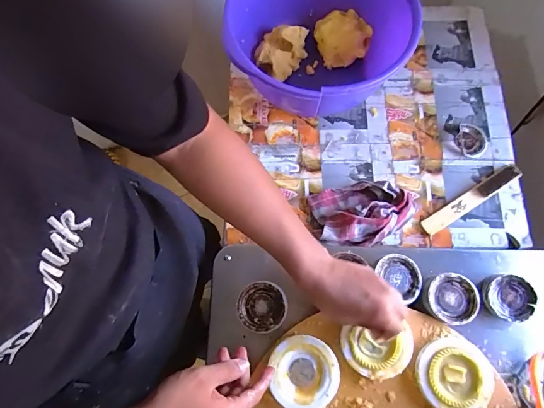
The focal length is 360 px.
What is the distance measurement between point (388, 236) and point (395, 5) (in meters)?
0.469

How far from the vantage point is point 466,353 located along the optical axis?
49.3 centimetres

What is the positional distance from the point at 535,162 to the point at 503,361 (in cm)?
59.9

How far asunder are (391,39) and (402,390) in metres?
0.705

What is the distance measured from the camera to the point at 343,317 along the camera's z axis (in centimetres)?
44.0

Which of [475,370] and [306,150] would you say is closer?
[475,370]

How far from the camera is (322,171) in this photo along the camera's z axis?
738 mm

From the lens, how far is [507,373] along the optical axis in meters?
0.545

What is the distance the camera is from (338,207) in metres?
0.700

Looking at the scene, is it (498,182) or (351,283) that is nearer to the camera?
(351,283)

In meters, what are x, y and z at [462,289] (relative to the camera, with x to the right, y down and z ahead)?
(0.288, 0.129, 0.539)

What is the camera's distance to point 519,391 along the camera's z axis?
52.3 cm

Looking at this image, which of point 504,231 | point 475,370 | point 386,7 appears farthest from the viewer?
point 386,7

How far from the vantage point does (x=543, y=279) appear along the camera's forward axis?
597 millimetres

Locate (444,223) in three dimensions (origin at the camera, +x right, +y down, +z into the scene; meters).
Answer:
(0.328, 0.037, 0.679)

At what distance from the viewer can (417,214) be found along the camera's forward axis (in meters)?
0.697

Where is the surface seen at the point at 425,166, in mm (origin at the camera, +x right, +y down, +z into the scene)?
(312, -76, 729)

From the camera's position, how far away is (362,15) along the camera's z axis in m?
0.800

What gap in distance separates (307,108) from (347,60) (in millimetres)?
175

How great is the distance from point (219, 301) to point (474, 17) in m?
0.813

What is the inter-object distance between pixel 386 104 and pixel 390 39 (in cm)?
15.6

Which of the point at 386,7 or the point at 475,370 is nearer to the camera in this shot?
the point at 475,370

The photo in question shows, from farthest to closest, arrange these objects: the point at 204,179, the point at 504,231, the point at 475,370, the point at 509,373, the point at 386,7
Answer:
the point at 386,7
the point at 504,231
the point at 509,373
the point at 475,370
the point at 204,179
